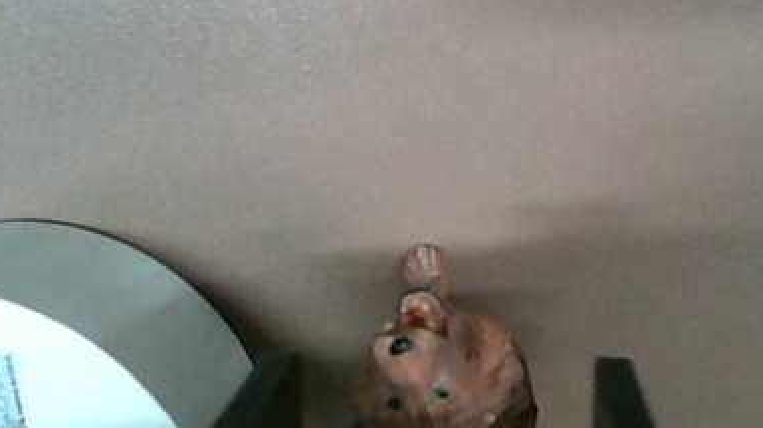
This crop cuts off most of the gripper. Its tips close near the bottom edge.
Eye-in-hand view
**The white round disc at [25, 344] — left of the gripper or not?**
Yep

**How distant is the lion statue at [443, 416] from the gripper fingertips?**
0.049m in a straight line.

